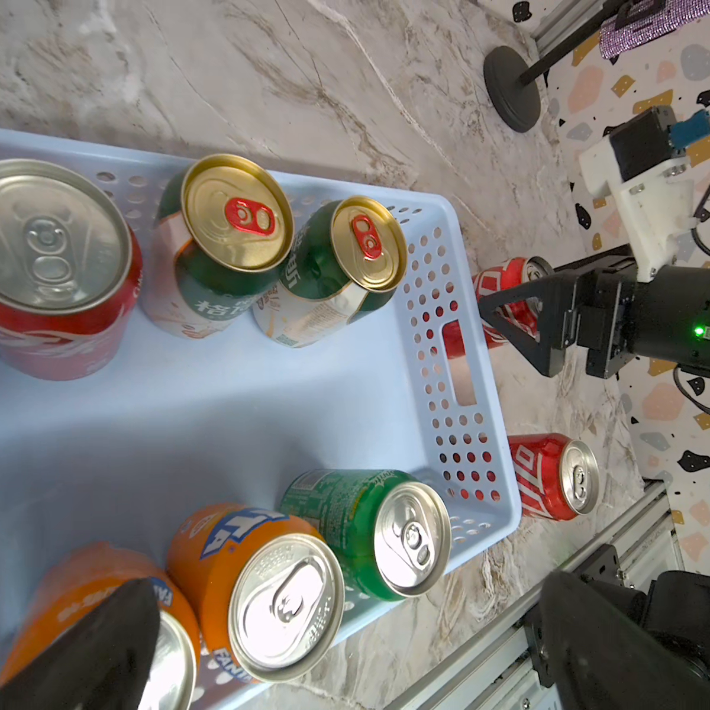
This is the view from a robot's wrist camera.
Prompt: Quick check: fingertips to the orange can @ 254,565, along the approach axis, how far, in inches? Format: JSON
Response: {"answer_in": 2.0}

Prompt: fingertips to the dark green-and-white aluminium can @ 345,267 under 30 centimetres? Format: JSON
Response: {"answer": true}

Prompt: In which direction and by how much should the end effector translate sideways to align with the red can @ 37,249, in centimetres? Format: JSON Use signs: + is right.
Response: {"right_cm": -10.9}

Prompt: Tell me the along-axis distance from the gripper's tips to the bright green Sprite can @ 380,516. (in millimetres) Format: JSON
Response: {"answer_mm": 86}

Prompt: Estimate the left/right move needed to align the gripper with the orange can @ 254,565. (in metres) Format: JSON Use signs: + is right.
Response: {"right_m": -0.038}

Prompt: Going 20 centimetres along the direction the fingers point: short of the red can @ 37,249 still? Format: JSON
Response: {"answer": false}

